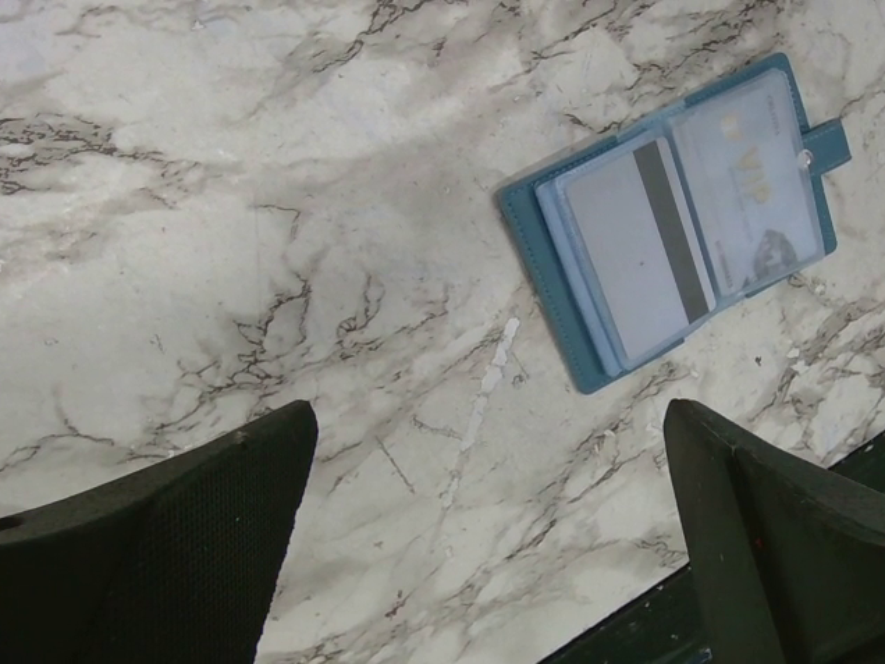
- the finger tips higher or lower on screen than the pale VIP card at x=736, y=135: lower
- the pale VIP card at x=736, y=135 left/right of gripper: right
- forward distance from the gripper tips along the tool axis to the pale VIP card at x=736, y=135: 16.4 centimetres
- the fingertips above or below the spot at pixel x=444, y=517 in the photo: above
